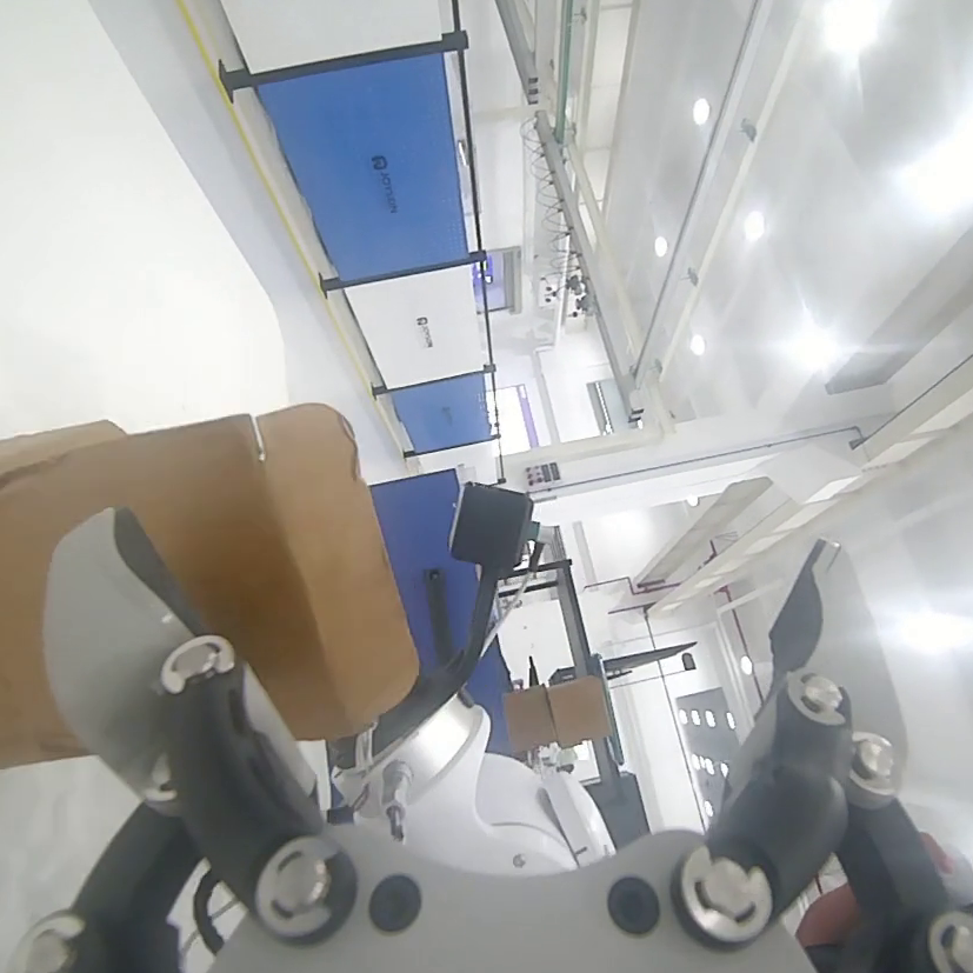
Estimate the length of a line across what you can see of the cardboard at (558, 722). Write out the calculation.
Physical span ≈ 8.5 cm
Endpoints: (551, 687), (564, 746)
Span in the image = √((564 − 551)² + (746 − 687)²) = 60 px
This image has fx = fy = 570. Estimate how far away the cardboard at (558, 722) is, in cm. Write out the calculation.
Distance = focal length × physical span / span in the image = 570 × 8.5 / 60 = 80.8 cm
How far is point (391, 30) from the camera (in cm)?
247.1
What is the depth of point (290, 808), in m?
0.071
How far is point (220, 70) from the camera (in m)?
2.535
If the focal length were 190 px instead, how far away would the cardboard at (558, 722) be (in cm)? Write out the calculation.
Distance = focal length × physical span / span in the image = 190 × 8.5 / 60 = 26.9 cm
